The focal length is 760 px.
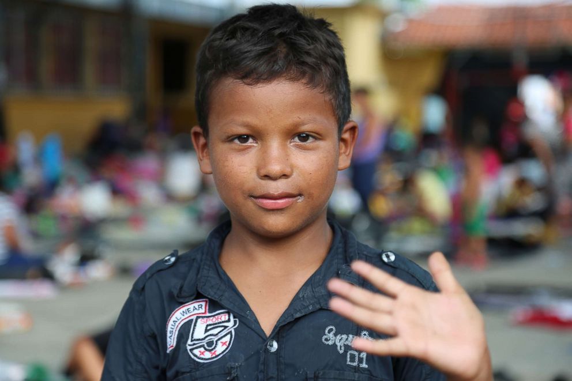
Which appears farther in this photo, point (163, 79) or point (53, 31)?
point (163, 79)

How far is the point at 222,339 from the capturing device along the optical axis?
1.55 meters

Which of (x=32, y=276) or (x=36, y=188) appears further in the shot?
(x=36, y=188)

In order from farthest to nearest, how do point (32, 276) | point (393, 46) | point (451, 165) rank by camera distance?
point (393, 46), point (451, 165), point (32, 276)

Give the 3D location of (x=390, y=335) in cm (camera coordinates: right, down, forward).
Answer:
(18, 25, 129)

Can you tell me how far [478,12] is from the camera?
55.9 ft

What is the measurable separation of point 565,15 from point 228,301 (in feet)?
43.2

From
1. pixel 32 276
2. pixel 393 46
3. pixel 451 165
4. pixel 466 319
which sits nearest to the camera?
pixel 466 319

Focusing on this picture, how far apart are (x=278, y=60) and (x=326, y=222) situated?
1.33 ft

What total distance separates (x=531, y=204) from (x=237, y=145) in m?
7.93

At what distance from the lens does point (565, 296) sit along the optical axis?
233 inches

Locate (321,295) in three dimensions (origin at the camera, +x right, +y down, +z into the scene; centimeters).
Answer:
(7, 22, 158)

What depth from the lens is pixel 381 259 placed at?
1.64 m

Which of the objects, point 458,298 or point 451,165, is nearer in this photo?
point 458,298

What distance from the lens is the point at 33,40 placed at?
14266 mm

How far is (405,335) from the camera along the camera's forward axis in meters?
1.26

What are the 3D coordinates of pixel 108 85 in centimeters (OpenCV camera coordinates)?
(-392, -233, 1672)

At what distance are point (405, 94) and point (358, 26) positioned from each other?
2.30 m

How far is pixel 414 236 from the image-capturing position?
8.52 m

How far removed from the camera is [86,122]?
15.5 m

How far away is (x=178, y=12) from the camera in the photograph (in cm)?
1809

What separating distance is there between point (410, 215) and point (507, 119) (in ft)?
8.76

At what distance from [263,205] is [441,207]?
8.08 metres
